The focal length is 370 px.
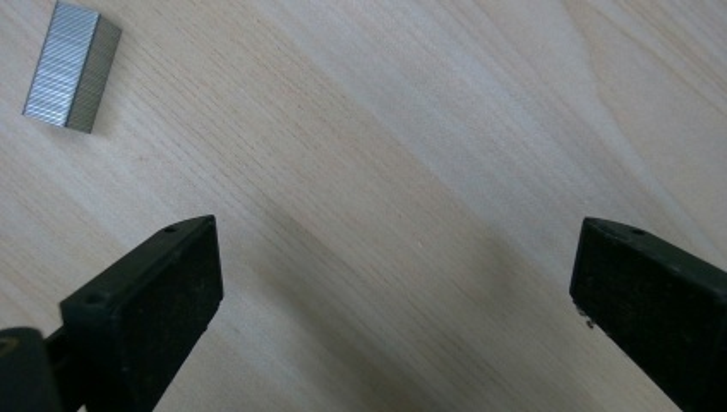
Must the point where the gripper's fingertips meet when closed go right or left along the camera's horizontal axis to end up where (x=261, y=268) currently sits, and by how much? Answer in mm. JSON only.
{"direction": "left", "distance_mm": 40}

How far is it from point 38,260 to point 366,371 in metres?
0.107

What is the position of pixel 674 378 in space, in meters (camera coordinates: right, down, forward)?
(0.054, 0.030, 0.064)

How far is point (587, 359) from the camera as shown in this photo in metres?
0.115

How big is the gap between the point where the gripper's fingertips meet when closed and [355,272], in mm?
18

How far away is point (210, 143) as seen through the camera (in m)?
0.115

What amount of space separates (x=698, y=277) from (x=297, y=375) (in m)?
0.101

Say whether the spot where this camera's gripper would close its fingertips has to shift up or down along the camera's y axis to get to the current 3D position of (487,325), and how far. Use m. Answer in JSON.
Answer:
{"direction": "down", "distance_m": 0.030}

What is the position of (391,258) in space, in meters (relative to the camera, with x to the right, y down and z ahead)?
(0.009, 0.016, 0.115)

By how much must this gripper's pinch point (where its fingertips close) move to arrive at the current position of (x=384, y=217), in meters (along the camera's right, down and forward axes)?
(-0.002, -0.003, 0.002)

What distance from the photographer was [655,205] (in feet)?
0.376

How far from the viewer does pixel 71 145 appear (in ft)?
0.375

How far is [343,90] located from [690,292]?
3.71 inches

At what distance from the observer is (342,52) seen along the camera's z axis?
11.4 cm

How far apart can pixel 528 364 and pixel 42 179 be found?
0.161 metres

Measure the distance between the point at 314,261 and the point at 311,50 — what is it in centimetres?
6.5

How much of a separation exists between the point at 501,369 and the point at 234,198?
9.8 cm

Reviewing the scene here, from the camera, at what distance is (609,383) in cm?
11.5

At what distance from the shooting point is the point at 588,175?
115 mm

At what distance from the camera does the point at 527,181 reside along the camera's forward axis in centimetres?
11.5

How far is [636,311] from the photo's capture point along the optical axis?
2.79 inches

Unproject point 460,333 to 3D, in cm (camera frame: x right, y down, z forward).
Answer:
(3.0, 4.0, 11.5)
